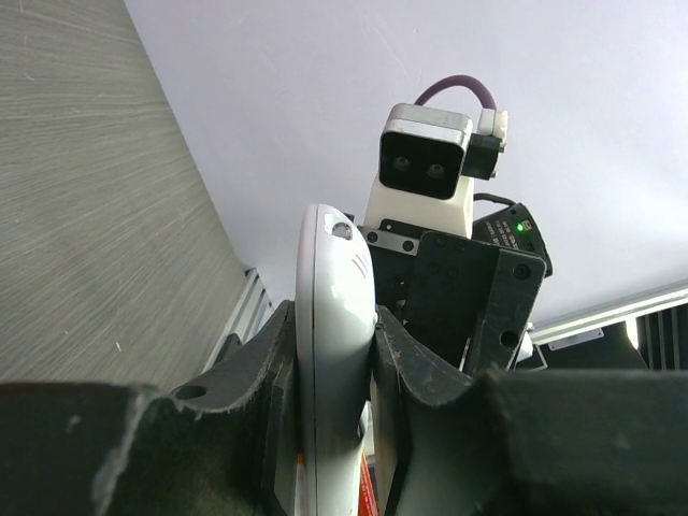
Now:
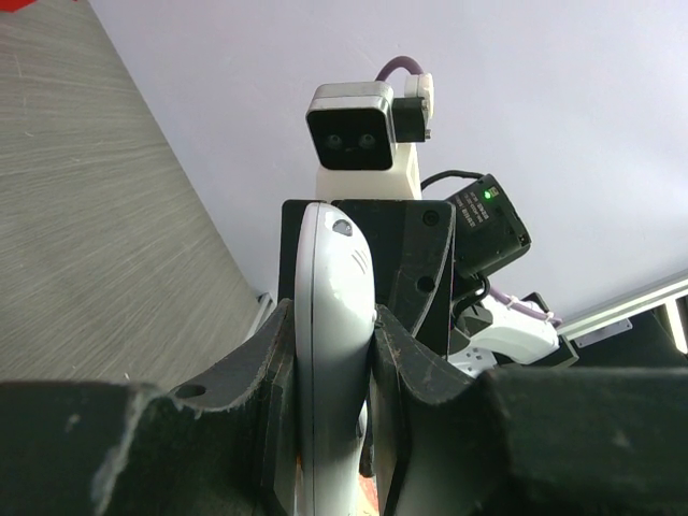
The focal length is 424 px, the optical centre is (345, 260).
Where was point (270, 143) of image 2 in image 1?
[275, 115]
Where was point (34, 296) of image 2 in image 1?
[30, 254]
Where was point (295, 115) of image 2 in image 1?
[303, 89]
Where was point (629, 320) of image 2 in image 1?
[601, 329]
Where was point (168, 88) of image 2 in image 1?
[173, 44]
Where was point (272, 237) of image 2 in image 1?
[266, 212]
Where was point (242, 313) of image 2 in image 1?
[230, 287]
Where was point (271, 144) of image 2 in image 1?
[276, 117]
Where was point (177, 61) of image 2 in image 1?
[186, 16]
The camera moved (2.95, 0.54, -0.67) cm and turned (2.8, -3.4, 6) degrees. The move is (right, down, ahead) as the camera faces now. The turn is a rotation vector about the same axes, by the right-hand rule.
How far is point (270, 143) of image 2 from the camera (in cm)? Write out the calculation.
In image 1: (275, 115)
Lens distortion: small
Without the rotation = (275, 115) rotated by (-2.8, 3.4, -6) degrees = (288, 145)
Shift in x = 288 - 270 = 18 px
Pixels from centre = 288 - 345 = -57 px
Depth = (focal length · move right - pixels from centre · move ahead) / shift = (424 · 2.95 - (-57) · (-0.67)) / 18 = (1250.8 - 38.19) / 18 = 1212.61 / 18 = 67.4 cm
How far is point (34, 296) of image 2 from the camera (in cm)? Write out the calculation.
In image 1: (30, 254)
Lens distortion: small
Without the rotation = (30, 254) rotated by (-2.8, 3.4, -6) degrees = (69, 305)
Shift in x = 69 - 34 = 35 px
Pixels from centre = 69 - 345 = -276 px
Depth = (focal length · move right - pixels from centre · move ahead) / shift = (424 · 2.95 - (-276) · (-0.67)) / 35 = (1250.8 - 184.92) / 35 = 1065.88 / 35 = 30.5 cm
